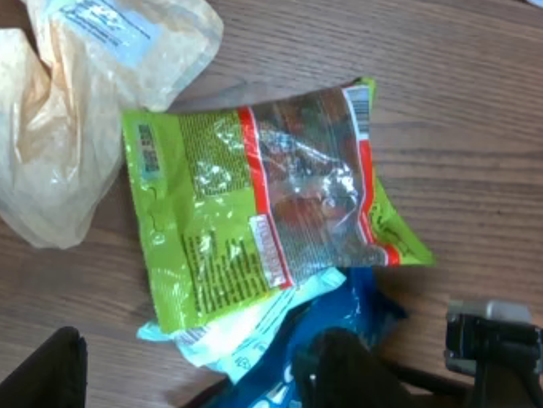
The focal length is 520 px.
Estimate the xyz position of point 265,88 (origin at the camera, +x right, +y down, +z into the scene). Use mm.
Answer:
(-5, -81, 367)

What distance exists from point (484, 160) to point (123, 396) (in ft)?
1.038

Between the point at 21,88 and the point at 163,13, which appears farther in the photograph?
the point at 163,13

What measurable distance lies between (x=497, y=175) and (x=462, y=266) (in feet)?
0.234

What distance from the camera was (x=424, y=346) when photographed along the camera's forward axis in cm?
41.4

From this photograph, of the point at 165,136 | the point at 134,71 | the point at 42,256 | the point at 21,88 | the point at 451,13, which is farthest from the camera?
the point at 451,13

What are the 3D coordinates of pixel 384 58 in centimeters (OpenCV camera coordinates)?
(7.9, -10.4, 37.8)

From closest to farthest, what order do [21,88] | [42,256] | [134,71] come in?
1. [21,88]
2. [134,71]
3. [42,256]

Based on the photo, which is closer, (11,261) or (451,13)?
(11,261)

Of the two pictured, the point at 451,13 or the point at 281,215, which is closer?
the point at 281,215

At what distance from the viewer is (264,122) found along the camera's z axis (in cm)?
34.6

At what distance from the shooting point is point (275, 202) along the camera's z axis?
342 mm

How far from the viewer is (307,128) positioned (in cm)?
35.0

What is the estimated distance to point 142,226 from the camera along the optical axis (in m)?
0.324

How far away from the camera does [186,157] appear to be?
33.3cm

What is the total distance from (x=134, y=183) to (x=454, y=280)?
24.7 cm

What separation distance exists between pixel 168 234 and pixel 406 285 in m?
0.185

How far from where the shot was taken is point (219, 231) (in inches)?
13.12

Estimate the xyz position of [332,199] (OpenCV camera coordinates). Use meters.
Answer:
(0.039, -0.004, 0.350)

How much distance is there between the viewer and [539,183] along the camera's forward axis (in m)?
0.411

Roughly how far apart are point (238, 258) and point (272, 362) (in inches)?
3.07

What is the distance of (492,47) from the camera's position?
1.280ft

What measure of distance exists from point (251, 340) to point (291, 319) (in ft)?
0.102
